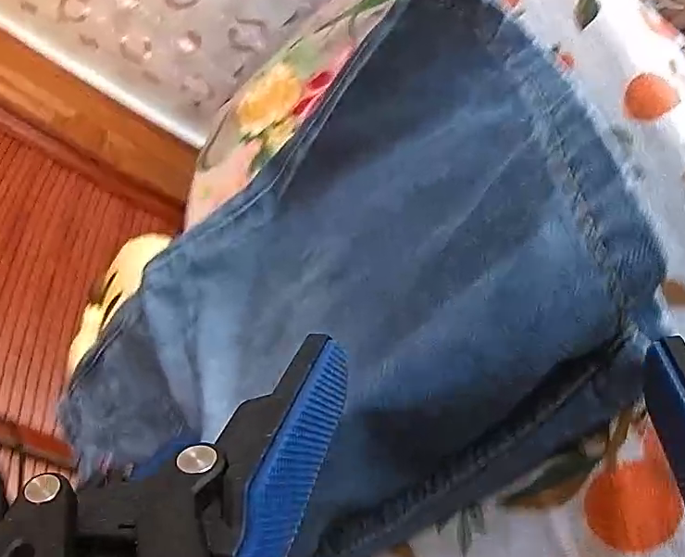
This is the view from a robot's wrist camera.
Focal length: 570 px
The camera sees the point at (47, 103) at a depth of 1.96 metres.
The point at (124, 83) is at a depth of 2.19 metres.
Looking at the point at (219, 388) and the point at (59, 11), the one further back is the point at (59, 11).
The scene depth at the point at (175, 98) is 2.25 metres.
Relative to the camera, the point at (44, 231) sits at a depth of 1.17 metres.
The point at (226, 7) sits 1.94 metres from the camera.
In the real scene, the point at (59, 11) and the point at (226, 7) are separated by 0.71 metres, point to point.
